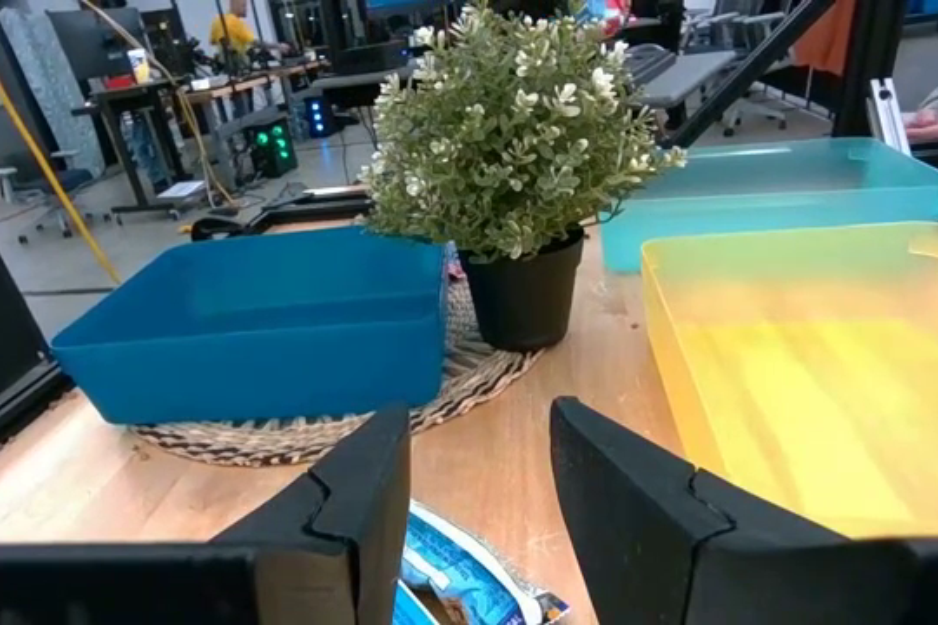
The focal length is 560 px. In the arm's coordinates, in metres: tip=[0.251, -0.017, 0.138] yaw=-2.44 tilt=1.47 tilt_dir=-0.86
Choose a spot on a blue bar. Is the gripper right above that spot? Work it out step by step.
Blue bar: pixel (462, 587)
Spot straight below the gripper: below the image
Gap right in the image ≈ -0.010 m
Gap up in the image ≈ 0.064 m
Image right, in the arm's axes = (cos(yaw), sin(yaw)) = (cos(-2.44), sin(-2.44)) = (-0.764, -0.645)
Image up, in the arm's axes = (-sin(yaw), cos(yaw)) = (0.645, -0.764)
Move = gap right × image right + gap up × image up = -0.010 × (-0.764, -0.645) + 0.064 × (0.645, -0.764) = (0.049, -0.042) m
Goal = tip + move = (0.251, -0.017) + (0.049, -0.042) = (0.300, -0.059) m
Distance to move = √(0.049² + (-0.042)²) = 0.065 m
Lined up (within 0.02 m)? 0.065 ≥ 0.02, so no
